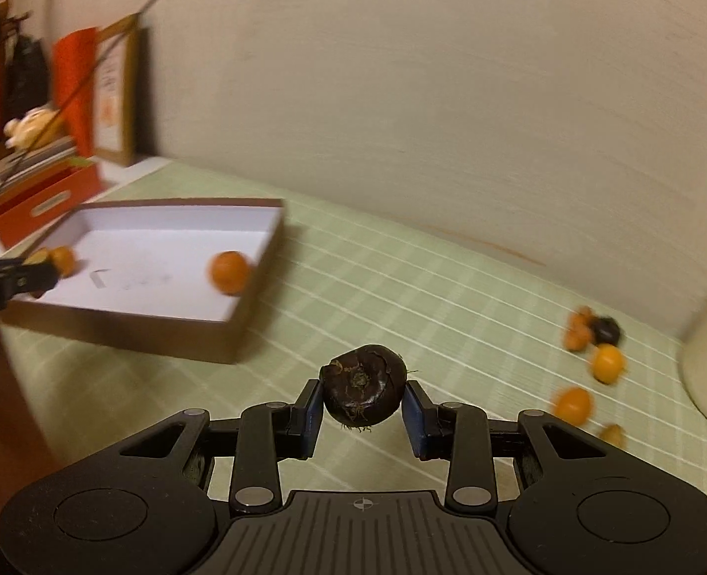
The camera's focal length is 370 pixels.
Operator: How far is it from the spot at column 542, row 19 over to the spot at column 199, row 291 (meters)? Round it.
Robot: About 0.45 meters apart.
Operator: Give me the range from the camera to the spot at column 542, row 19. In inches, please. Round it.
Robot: Looks like 11 inches.
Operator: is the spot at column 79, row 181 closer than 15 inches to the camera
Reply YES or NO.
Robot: NO.
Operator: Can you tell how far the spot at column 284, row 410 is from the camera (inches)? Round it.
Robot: Its depth is about 4 inches.
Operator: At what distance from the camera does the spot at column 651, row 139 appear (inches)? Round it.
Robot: Around 11 inches.
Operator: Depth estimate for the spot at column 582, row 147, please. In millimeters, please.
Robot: It's roughly 319 millimeters from the lens.
